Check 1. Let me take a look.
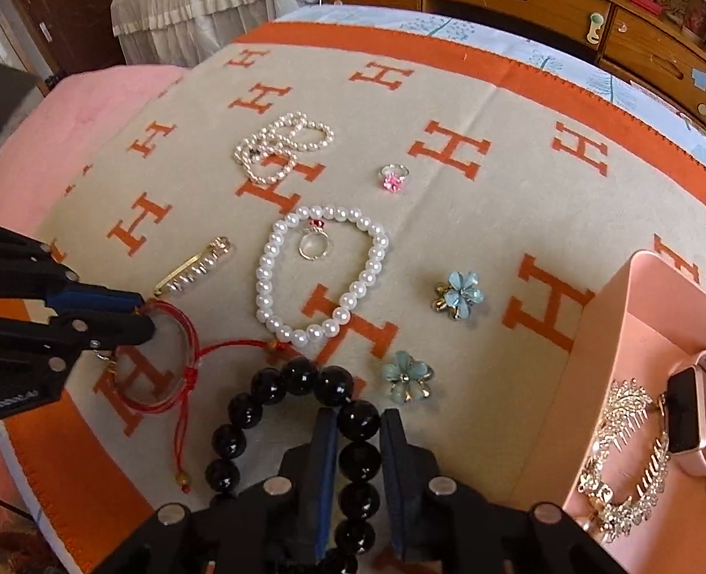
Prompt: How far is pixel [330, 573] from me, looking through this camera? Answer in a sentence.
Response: Relative to the camera, pixel [330, 573] sits at a depth of 97mm.

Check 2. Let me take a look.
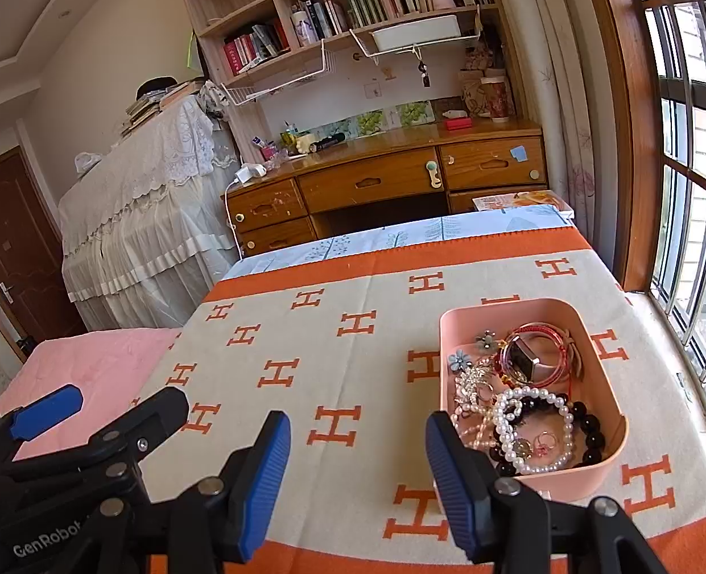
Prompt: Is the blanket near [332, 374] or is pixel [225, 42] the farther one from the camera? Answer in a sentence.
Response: Seen from the camera, of the blanket near [332, 374] and pixel [225, 42] the further one is pixel [225, 42].

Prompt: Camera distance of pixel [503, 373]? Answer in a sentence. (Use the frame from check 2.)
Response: Measured from the camera, pixel [503, 373] is 265mm away.

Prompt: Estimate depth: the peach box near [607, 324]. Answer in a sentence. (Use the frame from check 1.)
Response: The peach box near [607, 324] has a depth from the camera of 110mm.

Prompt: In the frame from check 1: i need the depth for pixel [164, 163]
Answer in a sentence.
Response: Judging by eye, pixel [164, 163] is 242mm from the camera.

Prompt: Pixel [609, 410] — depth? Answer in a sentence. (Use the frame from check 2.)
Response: Pixel [609, 410] lies at roughly 184mm from the camera.

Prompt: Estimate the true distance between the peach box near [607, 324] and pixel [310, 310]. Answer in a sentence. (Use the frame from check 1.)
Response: Measured in 3D, the distance from the peach box near [607, 324] to pixel [310, 310] is 132mm.

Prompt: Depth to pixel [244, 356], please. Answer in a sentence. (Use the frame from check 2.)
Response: The distance between the camera and pixel [244, 356] comes out to 437mm.

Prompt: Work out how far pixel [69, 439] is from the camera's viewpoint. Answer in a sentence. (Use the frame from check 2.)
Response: The z-distance from the camera to pixel [69, 439] is 601mm.

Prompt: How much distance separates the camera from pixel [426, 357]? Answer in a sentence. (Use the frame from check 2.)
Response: Pixel [426, 357] has a depth from the camera of 337mm.

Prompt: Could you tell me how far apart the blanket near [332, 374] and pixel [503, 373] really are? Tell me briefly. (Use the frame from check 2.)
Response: Straight-line distance, the blanket near [332, 374] to pixel [503, 373]: 176mm.

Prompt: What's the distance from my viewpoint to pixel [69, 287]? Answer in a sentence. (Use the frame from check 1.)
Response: The depth of pixel [69, 287] is 132mm.

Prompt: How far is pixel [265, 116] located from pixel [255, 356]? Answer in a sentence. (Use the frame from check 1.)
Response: The actual distance between pixel [265, 116] and pixel [255, 356] is close to 197mm.

